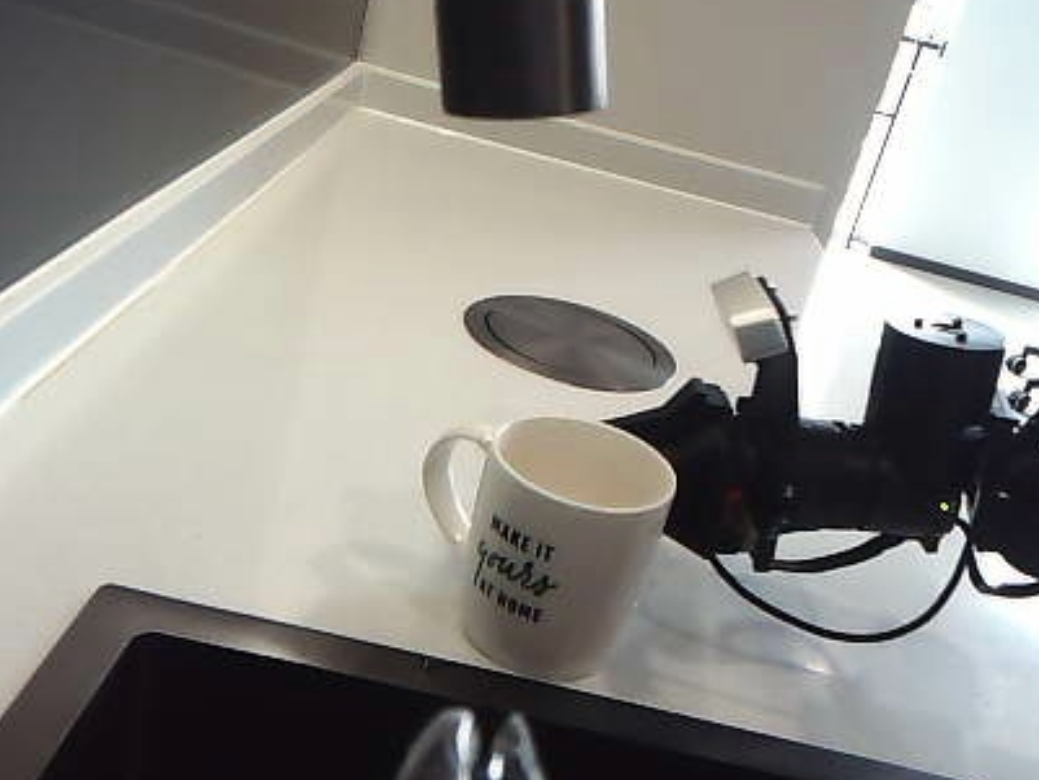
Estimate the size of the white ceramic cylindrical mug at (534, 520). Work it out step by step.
Actual span ≈ 11.3 cm
Edge pixels: (490, 654), (568, 421)
Apparent span = √((568 − 490)² + (654 − 421)²) = 246 px
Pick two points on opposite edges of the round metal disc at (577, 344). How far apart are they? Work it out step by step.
Actual span ≈ 16.3 cm
Edge pixels: (468, 313), (672, 371)
Apparent span = √((672 − 468)² + (371 − 313)²) = 212 px
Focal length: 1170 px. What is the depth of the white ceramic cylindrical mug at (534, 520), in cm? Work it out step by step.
Distance from the camera = focal length × actual span / apparent span = 1170 × 11.3 / 246 = 53.7 cm
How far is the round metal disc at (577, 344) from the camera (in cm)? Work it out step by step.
Distance from the camera = focal length × actual span / apparent span = 1170 × 16.3 / 212 = 90.0 cm
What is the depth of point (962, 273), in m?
4.407
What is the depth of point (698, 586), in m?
0.626
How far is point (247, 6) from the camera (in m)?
0.913
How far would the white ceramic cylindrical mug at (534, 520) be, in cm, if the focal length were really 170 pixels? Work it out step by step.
Distance from the camera = focal length × actual span / apparent span = 170 × 11.3 / 246 = 7.8 cm
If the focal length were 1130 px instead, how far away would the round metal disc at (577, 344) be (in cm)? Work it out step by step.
Distance from the camera = focal length × actual span / apparent span = 1130 × 16.3 / 212 = 86.9 cm
